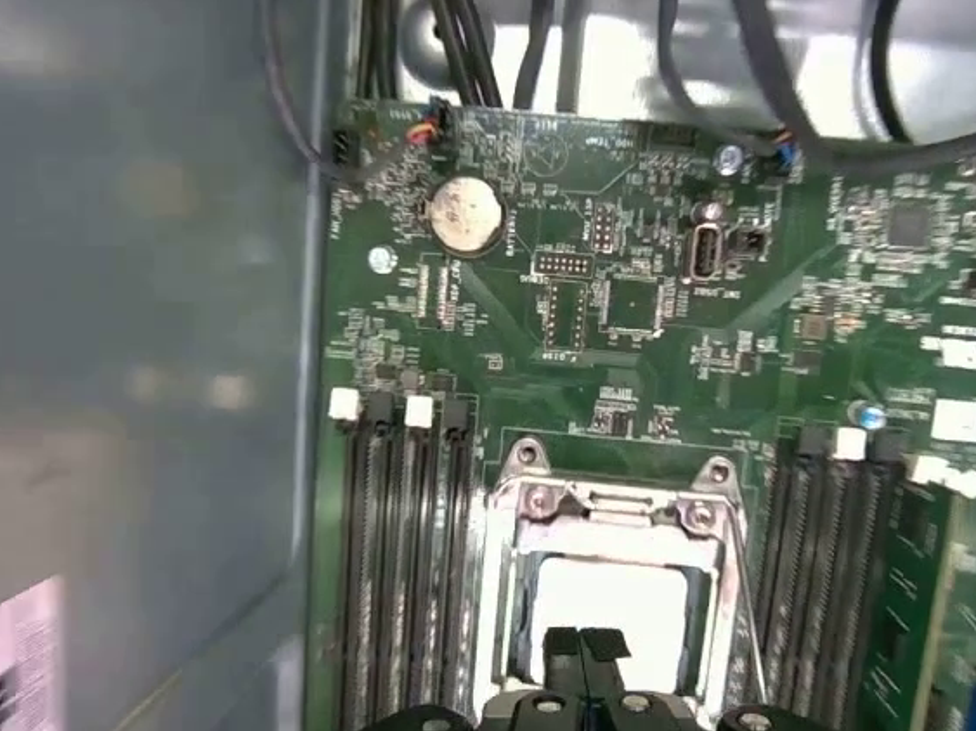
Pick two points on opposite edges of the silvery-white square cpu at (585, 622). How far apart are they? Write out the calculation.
Physical size ≈ 4.5 cm
Edges: (531, 618), (685, 631)
Apparent size = √((685 − 531)² + (631 − 618)²) = 155 px
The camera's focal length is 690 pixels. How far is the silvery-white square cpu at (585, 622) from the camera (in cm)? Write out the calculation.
Distance = focal length × physical size ÷ apparent size = 690 × 4.5 ÷ 155 = 20.0 cm
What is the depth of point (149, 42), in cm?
11.5
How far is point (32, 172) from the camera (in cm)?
9.2
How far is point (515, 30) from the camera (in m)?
0.20
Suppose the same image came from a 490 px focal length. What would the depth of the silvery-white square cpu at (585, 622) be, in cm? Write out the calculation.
Distance = focal length × physical size ÷ apparent size = 490 × 4.5 ÷ 155 = 14.2 cm
